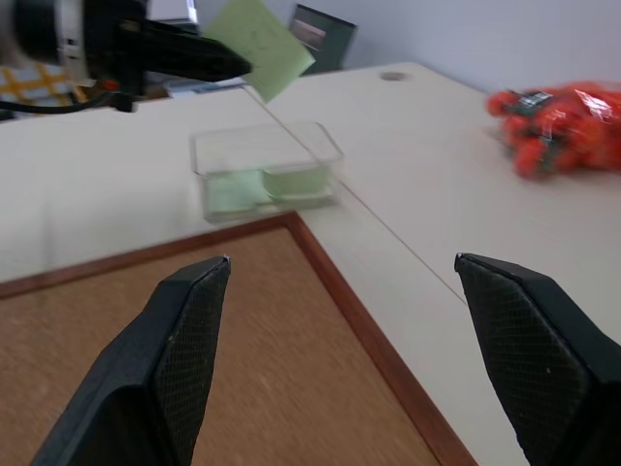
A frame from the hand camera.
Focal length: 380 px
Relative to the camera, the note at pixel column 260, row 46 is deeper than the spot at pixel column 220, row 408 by 54 millimetres.
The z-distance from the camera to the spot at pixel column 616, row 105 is 401 millimetres.
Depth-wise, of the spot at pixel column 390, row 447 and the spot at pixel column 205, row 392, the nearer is the spot at pixel column 205, row 392.
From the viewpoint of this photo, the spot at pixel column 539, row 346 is 68 millimetres away.
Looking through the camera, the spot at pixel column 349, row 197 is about 418 millimetres away.
